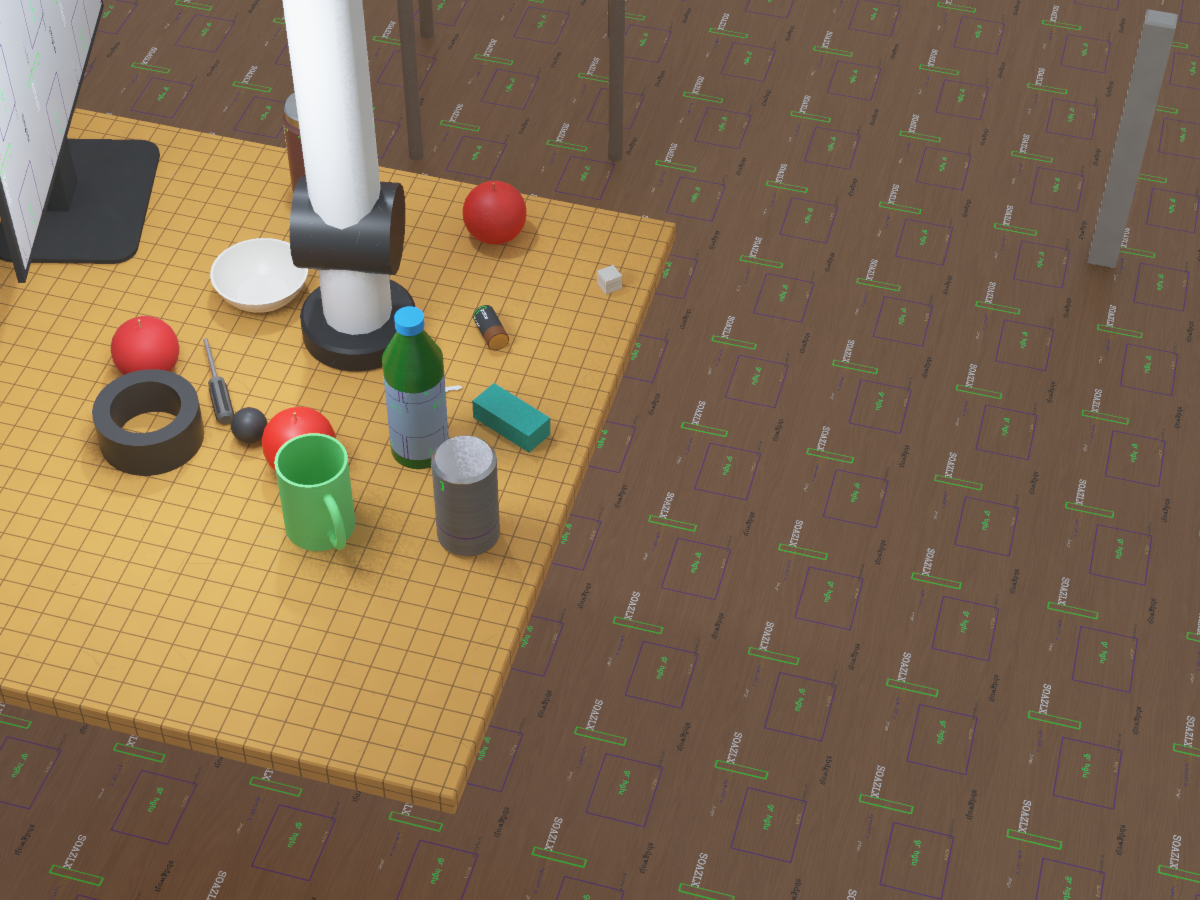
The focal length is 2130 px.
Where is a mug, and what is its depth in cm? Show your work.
Location: (315, 492)
Edge pixels: (307, 434), (322, 550)
Size in pixels = sqrt((322 - 307)**2 + (550 - 434)**2) = 117 px
Physical size ~ 12.2 cm
Depth = focal length * physical size / size in pixels = 2130 * 12.2 / 117 = 222.1 cm
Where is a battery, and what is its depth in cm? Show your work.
Location: (490, 327)
Edge pixels: (479, 307), (501, 348)
Size in pixels = sqrt((501 - 479)**2 + (348 - 307)**2) = 47 px
Physical size ~ 5.5 cm
Depth = focal length * physical size / size in pixels = 2130 * 5.5 / 47 = 249.3 cm
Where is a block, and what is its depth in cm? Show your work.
Location: (511, 417)
Edge pixels: (477, 396), (545, 438)
Size in pixels = sqrt((545 - 477)**2 + (438 - 396)**2) = 80 px
Physical size ~ 9.0 cm
Depth = focal length * physical size / size in pixels = 2130 * 9.0 / 80 = 239.6 cm
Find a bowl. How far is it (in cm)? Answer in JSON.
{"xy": [257, 275], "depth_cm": 249.6}
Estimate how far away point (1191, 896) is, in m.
3.002
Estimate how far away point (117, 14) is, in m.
4.366
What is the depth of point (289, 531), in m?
2.220
